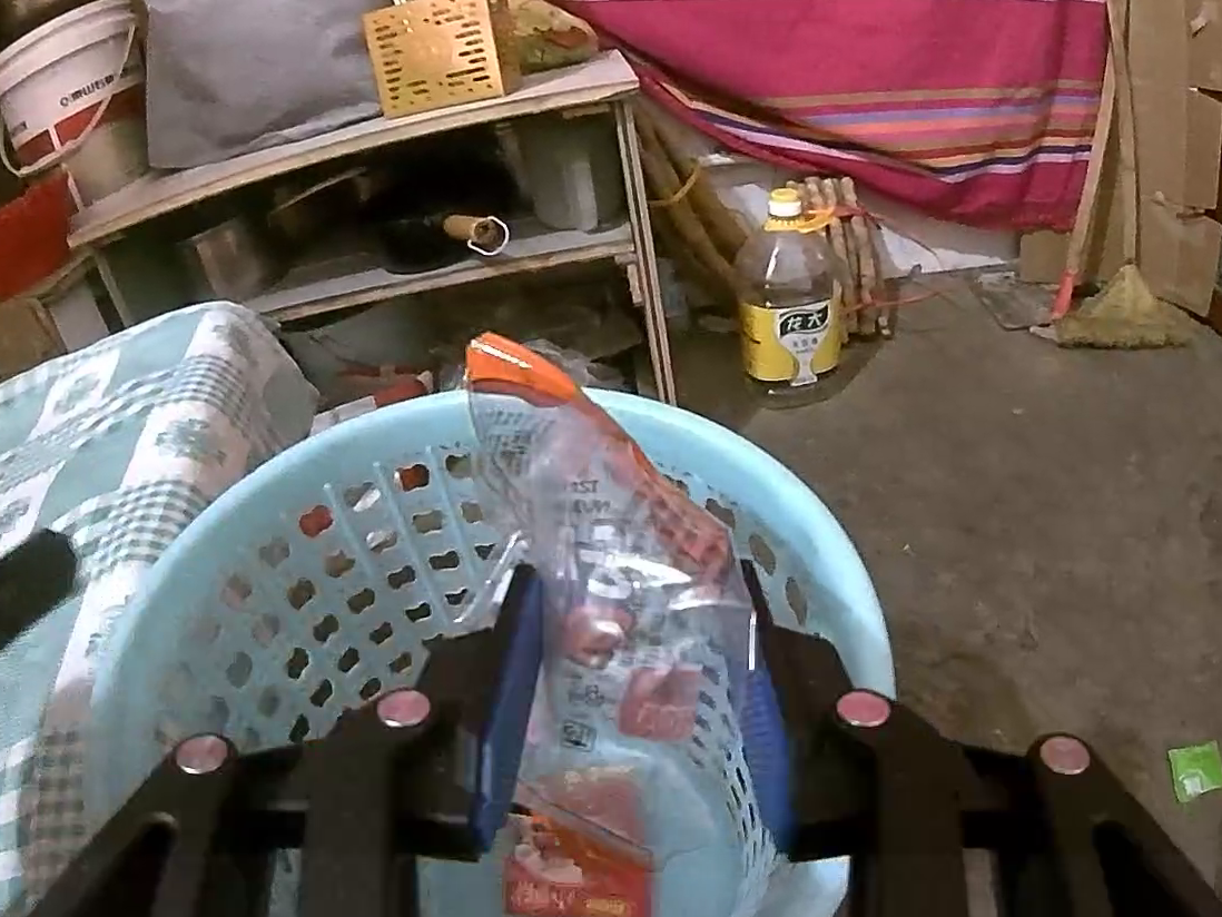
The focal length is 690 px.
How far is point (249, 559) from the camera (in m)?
0.239
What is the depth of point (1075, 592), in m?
0.694
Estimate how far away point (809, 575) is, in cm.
19.7
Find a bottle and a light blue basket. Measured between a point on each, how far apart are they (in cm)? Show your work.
Bottle: at (790, 280), depth ≈ 99.4 cm
Light blue basket: at (258, 632), depth ≈ 24.1 cm
Offset in the image plane ≈ 48.0 cm
Depth offset = 99.4 − 24.1 = 75.3 cm
Total distance = √(offset in the image plane² + depth offset²) = √(48.0² + 75.3²) = 89.3 cm
